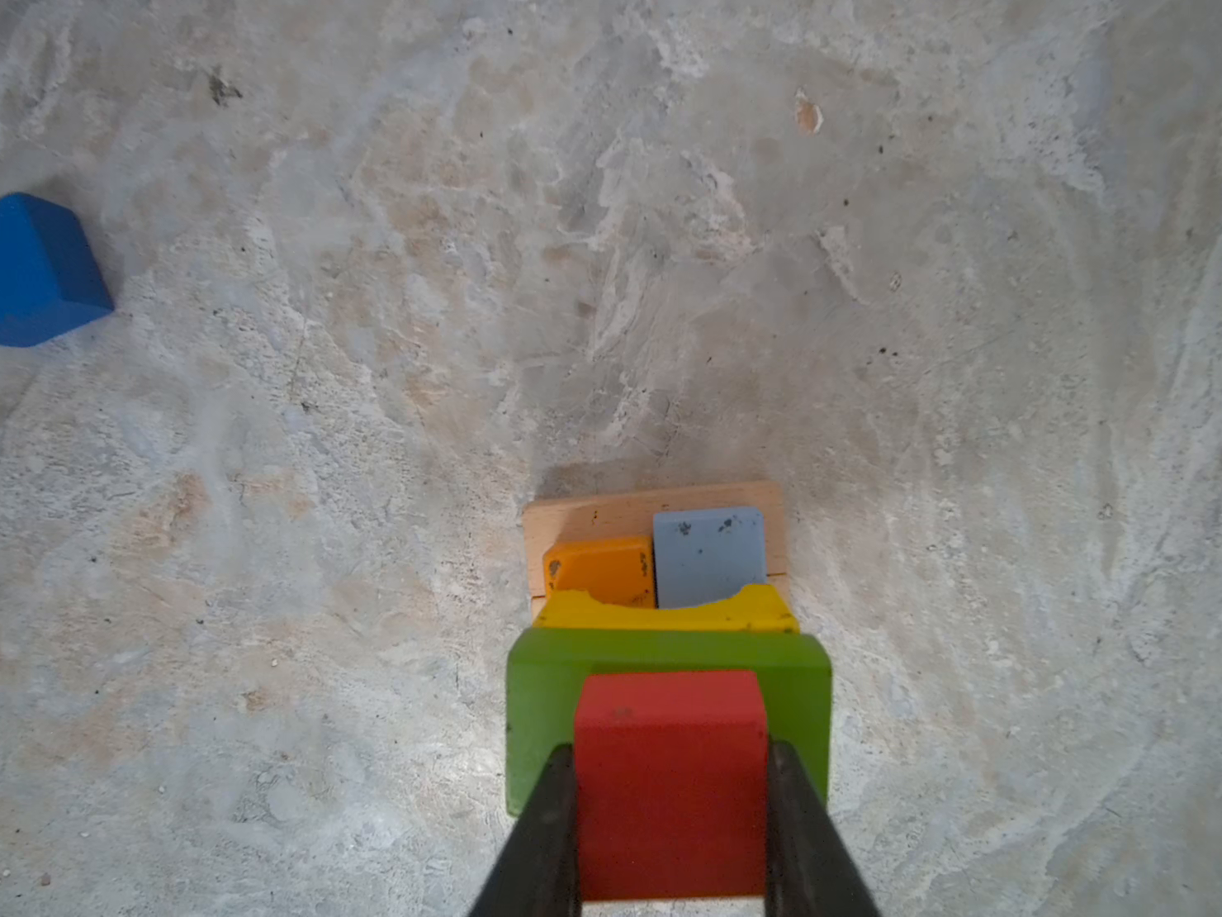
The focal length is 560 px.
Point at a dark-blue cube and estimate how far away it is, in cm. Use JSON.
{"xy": [20, 269], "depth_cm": 15.3}
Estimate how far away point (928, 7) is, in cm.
16.8
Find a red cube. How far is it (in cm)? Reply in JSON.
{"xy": [672, 783], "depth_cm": 8.7}
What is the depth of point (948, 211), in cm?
17.1
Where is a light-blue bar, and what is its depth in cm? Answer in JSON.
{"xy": [709, 552], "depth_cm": 14.6}
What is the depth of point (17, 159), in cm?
16.6
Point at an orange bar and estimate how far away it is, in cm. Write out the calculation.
Position in the image: (598, 568)
Edges: (544, 576), (653, 572)
Span in the image = sqrt((653 - 544)**2 + (576 - 572)**2) = 109 px
Physical span ~ 2.9 cm
Depth = focal length * physical span / span in the image = 560 * 2.9 / 109 = 14.9 cm
